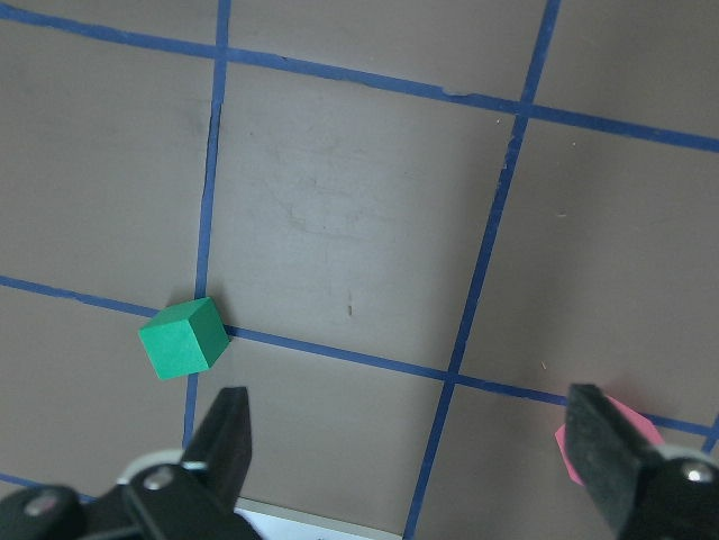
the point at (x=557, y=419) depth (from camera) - 0.481 m
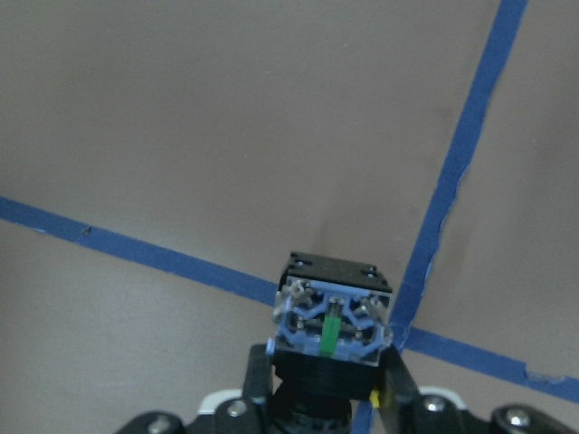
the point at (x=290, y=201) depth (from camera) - 0.173 m
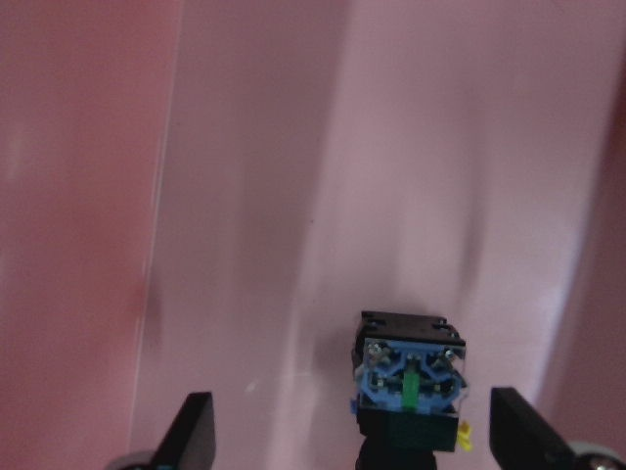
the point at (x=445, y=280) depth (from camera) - 0.170 m
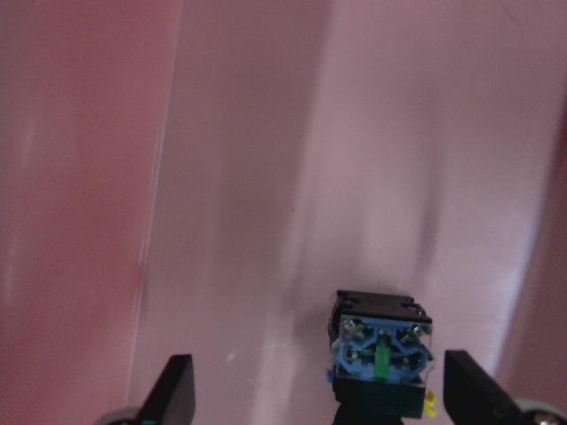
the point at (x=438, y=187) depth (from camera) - 0.167 m
